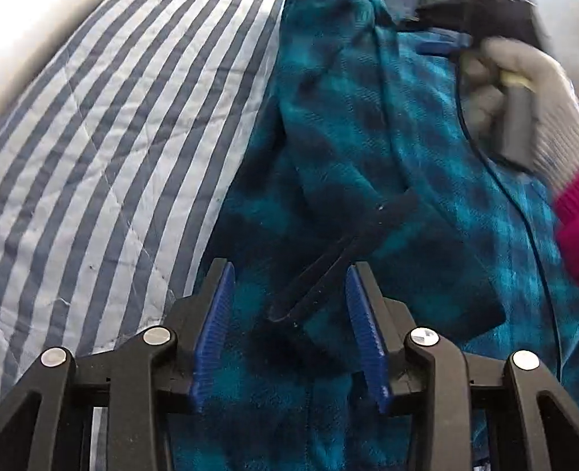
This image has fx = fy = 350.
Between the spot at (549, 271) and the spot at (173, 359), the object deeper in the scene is the spot at (549, 271).
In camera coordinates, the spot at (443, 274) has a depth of 0.21 meters.
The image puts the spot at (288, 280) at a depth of 0.22 meters.
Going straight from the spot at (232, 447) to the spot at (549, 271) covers 0.38 meters.
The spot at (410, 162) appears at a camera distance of 0.30 meters.
